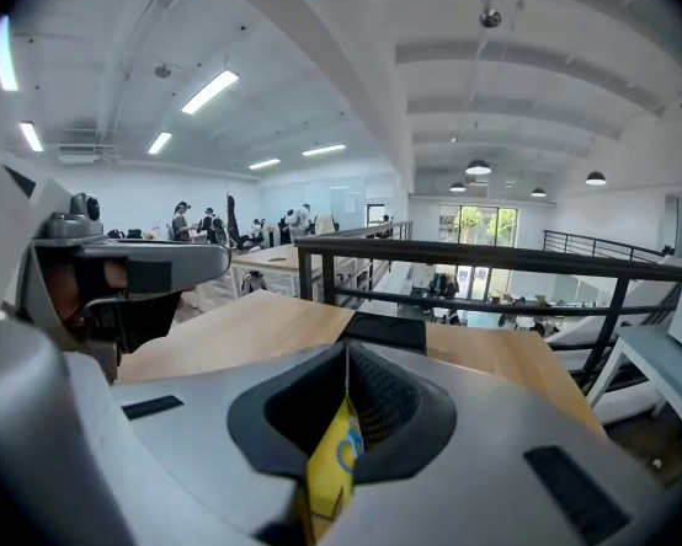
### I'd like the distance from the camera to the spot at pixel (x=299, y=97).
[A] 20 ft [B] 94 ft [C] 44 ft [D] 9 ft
D

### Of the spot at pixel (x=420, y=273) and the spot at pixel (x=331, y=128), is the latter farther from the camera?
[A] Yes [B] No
B

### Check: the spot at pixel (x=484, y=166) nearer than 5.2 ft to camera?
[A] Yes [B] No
B

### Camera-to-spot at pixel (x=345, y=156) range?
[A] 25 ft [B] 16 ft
B

